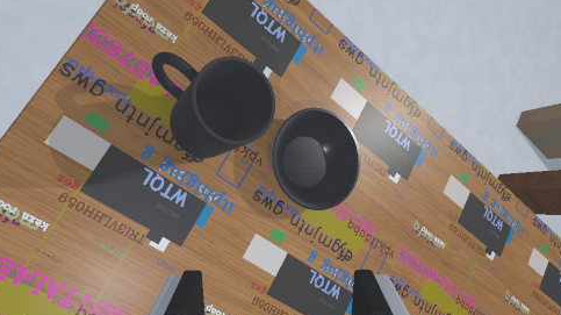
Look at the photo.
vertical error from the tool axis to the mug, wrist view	61 mm up
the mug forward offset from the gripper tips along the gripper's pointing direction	284 mm
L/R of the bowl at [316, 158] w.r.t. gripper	Right
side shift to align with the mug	62 mm to the left
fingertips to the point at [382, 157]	389 mm
